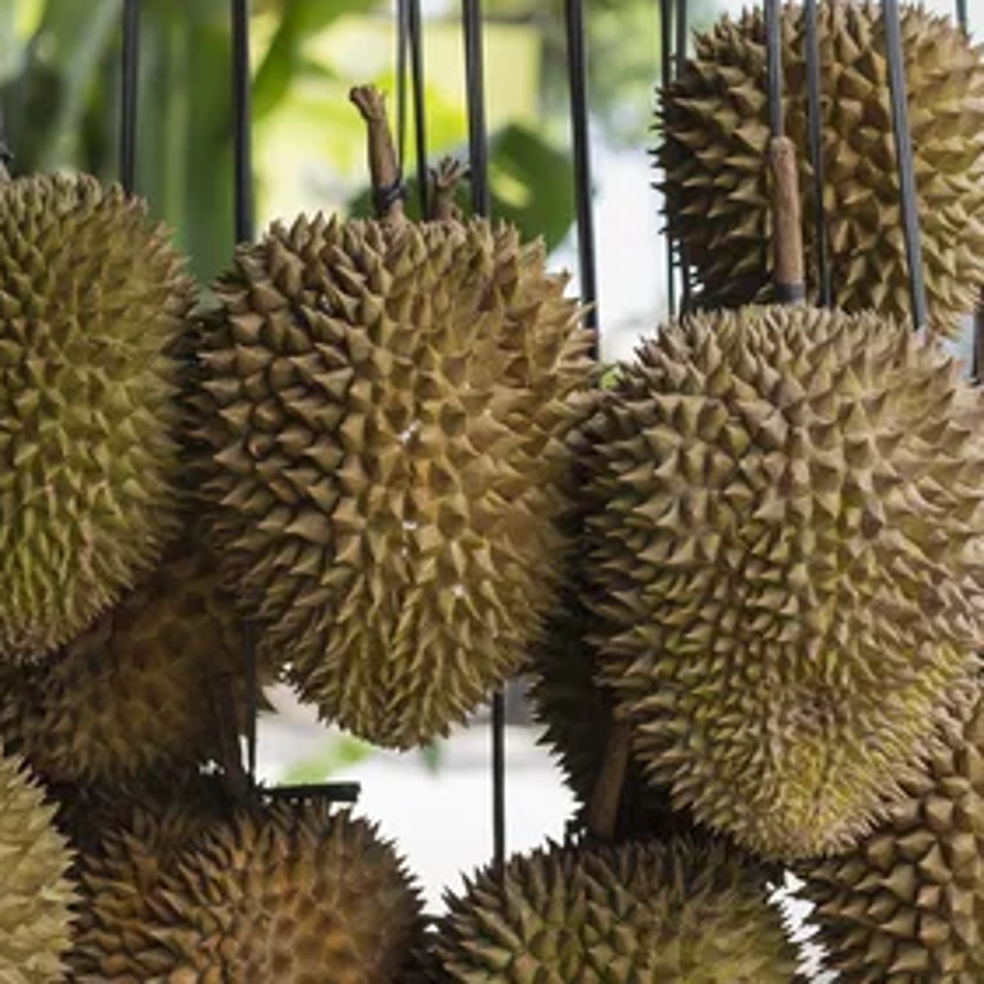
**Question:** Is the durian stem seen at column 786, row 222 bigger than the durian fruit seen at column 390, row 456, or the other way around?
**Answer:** The durian fruit

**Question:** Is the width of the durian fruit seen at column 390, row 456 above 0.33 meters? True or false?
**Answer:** False

